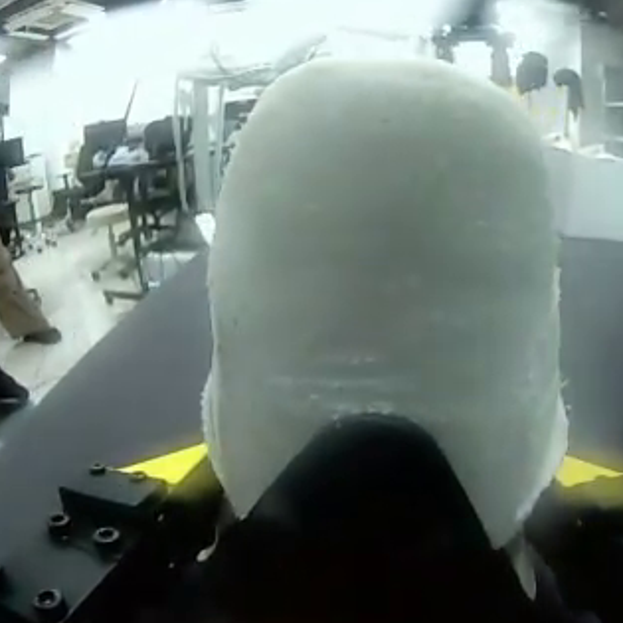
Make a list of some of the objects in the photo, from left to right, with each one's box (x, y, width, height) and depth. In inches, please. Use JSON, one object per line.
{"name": "computer monitor", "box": [83, 121, 44, 33], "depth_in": 137.5}
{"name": "office chair", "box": [140, 117, 64, 136], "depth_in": 92.6}

